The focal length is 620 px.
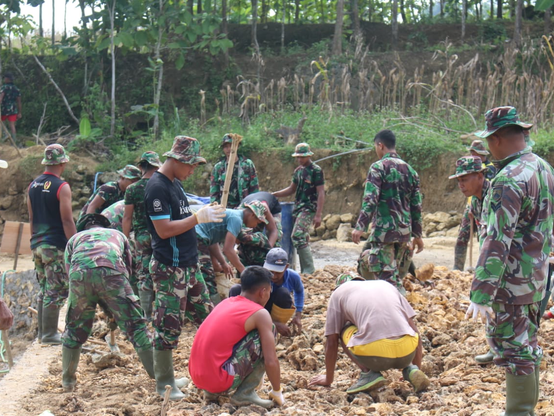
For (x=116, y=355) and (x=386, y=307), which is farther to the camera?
(x=116, y=355)

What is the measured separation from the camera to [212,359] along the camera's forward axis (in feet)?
13.9

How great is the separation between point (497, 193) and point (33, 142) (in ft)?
50.2

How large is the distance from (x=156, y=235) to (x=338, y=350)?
2319 mm

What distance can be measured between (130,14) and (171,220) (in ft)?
45.0

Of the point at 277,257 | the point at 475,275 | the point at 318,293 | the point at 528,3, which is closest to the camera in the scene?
the point at 475,275

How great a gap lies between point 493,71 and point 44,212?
1655 centimetres

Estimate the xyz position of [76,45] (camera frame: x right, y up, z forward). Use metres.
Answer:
(-6.98, 5.66, 21.51)

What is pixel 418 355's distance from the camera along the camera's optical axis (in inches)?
187

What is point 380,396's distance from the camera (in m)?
4.53

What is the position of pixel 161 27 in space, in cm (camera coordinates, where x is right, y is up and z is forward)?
(-310, 483, 1659)

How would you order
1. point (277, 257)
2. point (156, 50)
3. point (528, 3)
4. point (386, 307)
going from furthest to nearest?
point (528, 3) → point (156, 50) → point (277, 257) → point (386, 307)

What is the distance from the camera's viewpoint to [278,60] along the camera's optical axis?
20.4m

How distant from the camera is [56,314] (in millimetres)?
6276

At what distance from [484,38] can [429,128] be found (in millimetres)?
8436

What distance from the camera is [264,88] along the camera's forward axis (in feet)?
62.8

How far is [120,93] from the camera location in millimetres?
19498

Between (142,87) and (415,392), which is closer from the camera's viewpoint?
(415,392)

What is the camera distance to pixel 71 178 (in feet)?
49.9

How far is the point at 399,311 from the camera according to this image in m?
4.53

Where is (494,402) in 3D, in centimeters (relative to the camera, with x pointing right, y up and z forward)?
(150, -134, 430)

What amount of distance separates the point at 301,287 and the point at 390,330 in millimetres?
1572

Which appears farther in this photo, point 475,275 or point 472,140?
point 472,140
